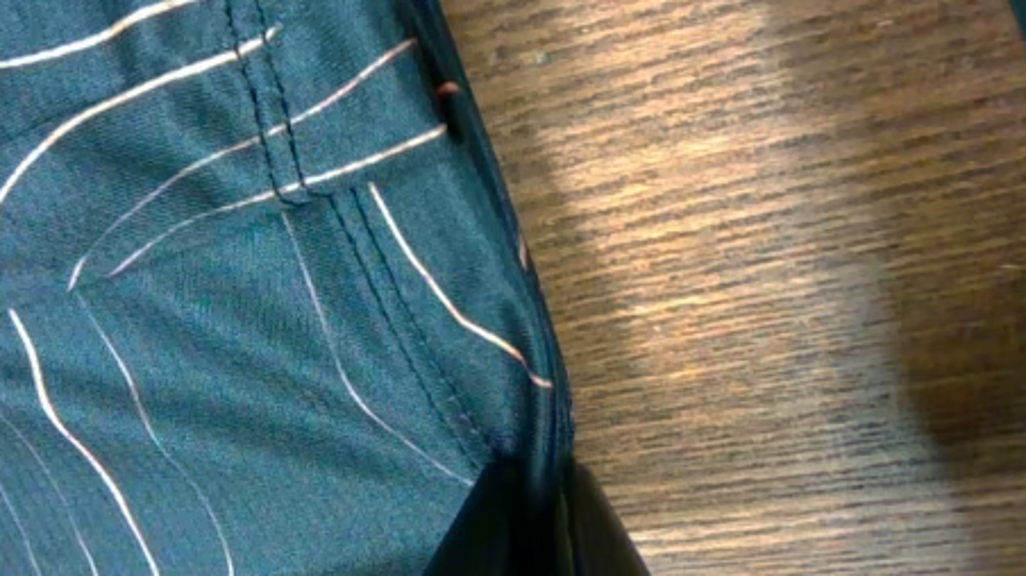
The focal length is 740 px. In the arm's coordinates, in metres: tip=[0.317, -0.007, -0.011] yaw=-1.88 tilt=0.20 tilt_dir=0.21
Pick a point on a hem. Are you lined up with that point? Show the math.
Hem: at (468, 368)
Spot straight below the gripper: (532, 481)
Gap right in the image ≈ -0.008 m
Gap up in the image ≈ 0.016 m
Image right, in the arm's axes = (cos(yaw), sin(yaw)) = (cos(-1.88), sin(-1.88)) = (-0.304, -0.953)
Image up, in the arm's axes = (-sin(yaw), cos(yaw)) = (0.953, -0.304)
Move = gap right × image right + gap up × image up = -0.008 × (-0.304, -0.953) + 0.016 × (0.953, -0.304) = (0.018, 0.003) m
Goal = tip + move = (0.317, -0.007) + (0.018, 0.003) = (0.335, -0.004) m
Length of the move = √(0.018² + 0.003²) = 0.018 m
Lined up (within 0.02 m)? 0.018 < 0.02, so yes
